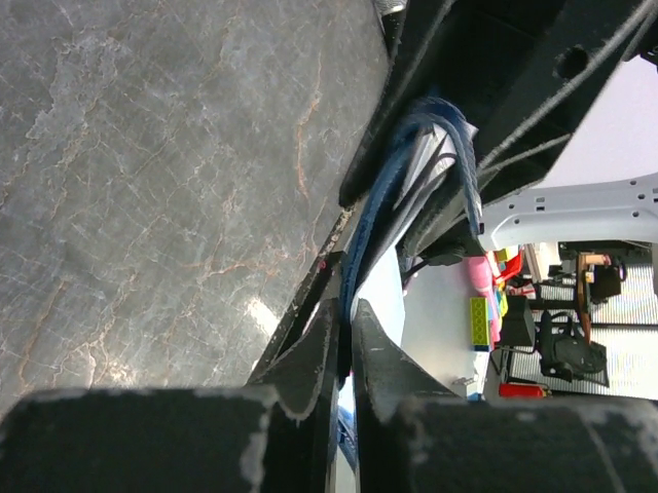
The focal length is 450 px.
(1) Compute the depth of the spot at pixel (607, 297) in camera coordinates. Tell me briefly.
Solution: Roughly 316.9 centimeters from the viewpoint.
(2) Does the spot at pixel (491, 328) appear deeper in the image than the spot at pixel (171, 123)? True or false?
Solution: True.
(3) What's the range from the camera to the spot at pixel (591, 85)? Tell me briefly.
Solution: 15.2 centimeters from the camera.
